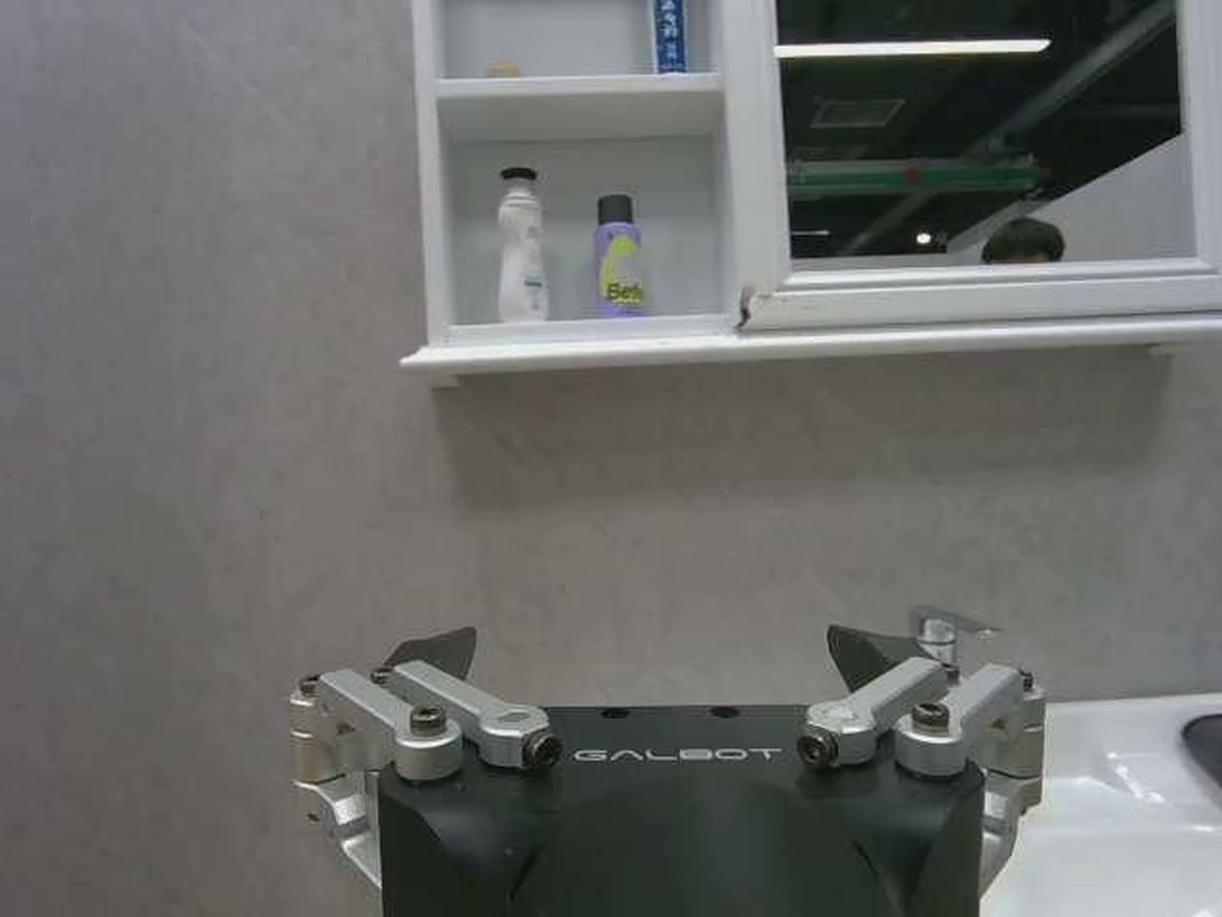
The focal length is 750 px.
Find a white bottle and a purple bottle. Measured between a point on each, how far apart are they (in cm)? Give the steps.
White bottle: pixel (520, 243), depth: about 22.6 cm
Purple bottle: pixel (615, 258), depth: about 22.8 cm
Gap across the image: about 2.9 cm
Depth gap = 22.8 - 22.6 = 0.2 cm
Straight-line distance = sqrt(gap across the image^2 + depth gap^2) = sqrt(2.9^2 + 0.2^2) = 2.9 cm
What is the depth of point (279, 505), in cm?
24.4
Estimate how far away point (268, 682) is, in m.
0.245
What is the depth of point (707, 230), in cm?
25.0
